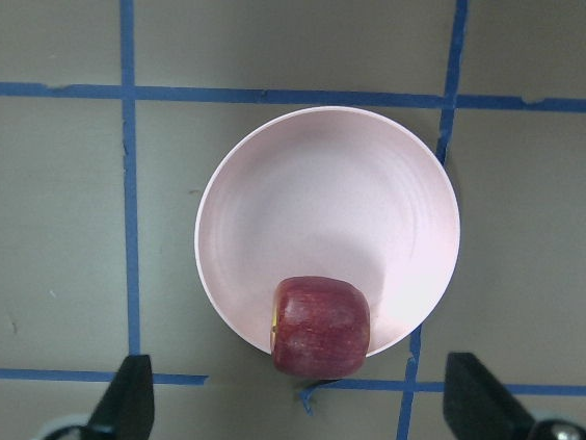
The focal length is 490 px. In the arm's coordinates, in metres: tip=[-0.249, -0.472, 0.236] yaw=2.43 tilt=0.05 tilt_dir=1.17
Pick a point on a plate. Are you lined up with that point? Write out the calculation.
Plate: at (336, 209)
Where the gripper would land: (278, 223)
Gap right in the picture ≈ 0.045 m
Gap up in the picture ≈ 0.009 m
Picture right, in the arm's axes = (cos(yaw), sin(yaw)) = (cos(2.43), sin(2.43)) = (-0.757, 0.653)
Picture up, in the arm's axes = (-sin(yaw), cos(yaw)) = (-0.653, -0.757)
Move = gap right × picture right + gap up × picture up = 0.045 × (-0.757, 0.653) + 0.009 × (-0.653, -0.757) = (-0.040, 0.023) m
New position = tip + move = (-0.249, -0.472) + (-0.040, 0.023) = (-0.289, -0.449) m
Distance to move = √((-0.040)² + 0.023²) = 0.046 m
Lined up (within 0.02 m)? 0.046 ≥ 0.02, so no
